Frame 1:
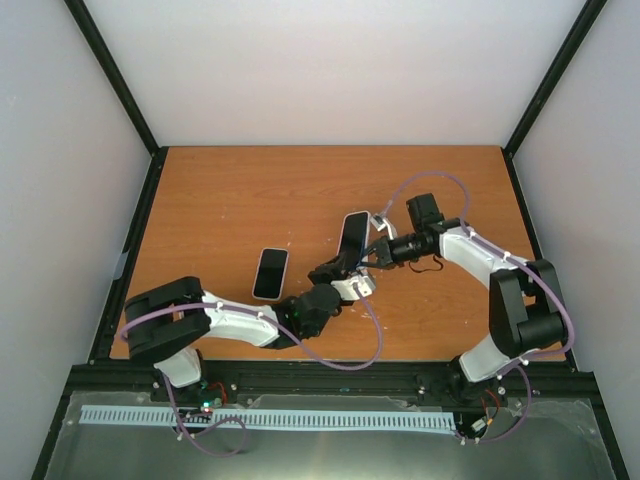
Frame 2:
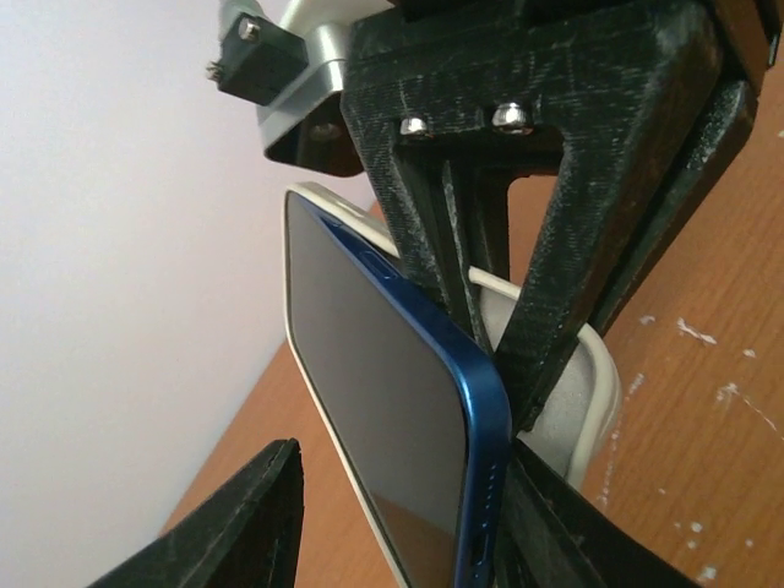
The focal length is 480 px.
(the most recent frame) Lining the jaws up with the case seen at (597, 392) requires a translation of 0.036 m to the right and 0.020 m up.
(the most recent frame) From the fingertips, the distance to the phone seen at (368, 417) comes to 0.031 m.
